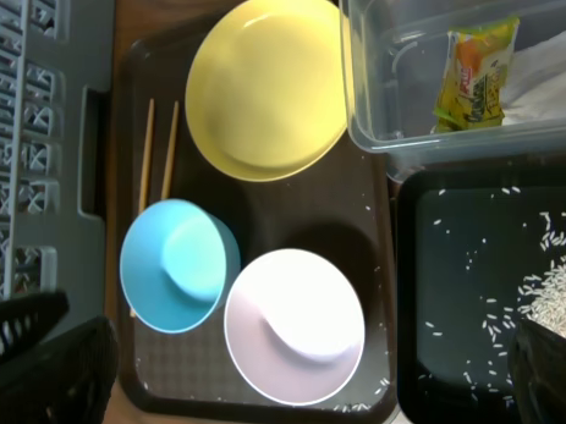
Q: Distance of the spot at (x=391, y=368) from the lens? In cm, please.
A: Its depth is about 31.8 cm.
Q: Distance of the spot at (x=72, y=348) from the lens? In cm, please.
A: Its depth is about 8.4 cm.
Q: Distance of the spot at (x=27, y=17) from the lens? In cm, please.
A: Its depth is about 41.1 cm.
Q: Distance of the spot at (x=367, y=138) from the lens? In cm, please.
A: Its depth is about 24.3 cm.
